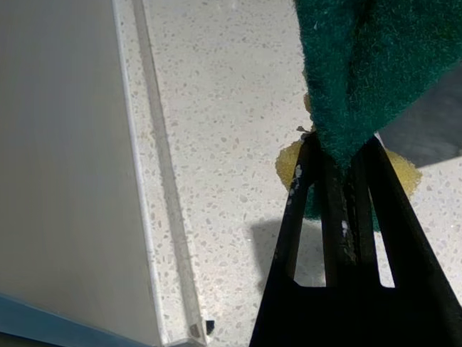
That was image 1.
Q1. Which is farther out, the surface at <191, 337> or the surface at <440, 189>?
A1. surface at <440, 189>

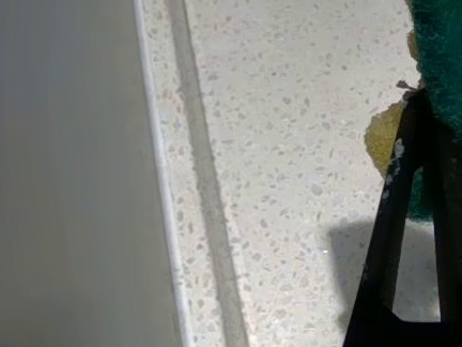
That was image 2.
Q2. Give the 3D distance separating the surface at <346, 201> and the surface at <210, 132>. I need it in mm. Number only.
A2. 77

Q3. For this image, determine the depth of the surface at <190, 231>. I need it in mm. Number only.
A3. 285

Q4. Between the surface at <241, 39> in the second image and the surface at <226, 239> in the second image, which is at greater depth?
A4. surface at <241, 39> in the second image

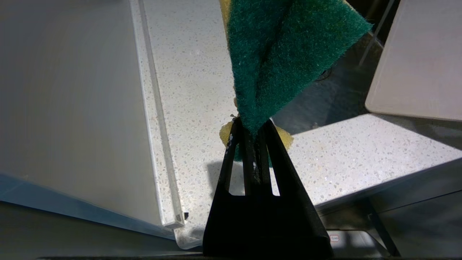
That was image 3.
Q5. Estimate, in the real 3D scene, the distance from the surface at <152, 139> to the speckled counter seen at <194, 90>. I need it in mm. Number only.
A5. 126

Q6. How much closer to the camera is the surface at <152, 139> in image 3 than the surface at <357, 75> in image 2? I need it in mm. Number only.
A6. 64

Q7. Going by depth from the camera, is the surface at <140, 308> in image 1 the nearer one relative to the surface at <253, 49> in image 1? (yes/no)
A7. Yes

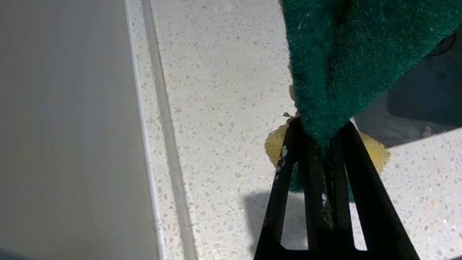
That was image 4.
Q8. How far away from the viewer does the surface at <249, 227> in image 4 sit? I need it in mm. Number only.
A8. 303

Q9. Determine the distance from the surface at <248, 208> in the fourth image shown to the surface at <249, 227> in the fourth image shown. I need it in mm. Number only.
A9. 15

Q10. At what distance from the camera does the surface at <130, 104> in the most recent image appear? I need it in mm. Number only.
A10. 297

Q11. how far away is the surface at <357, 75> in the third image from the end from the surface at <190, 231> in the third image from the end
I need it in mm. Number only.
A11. 126

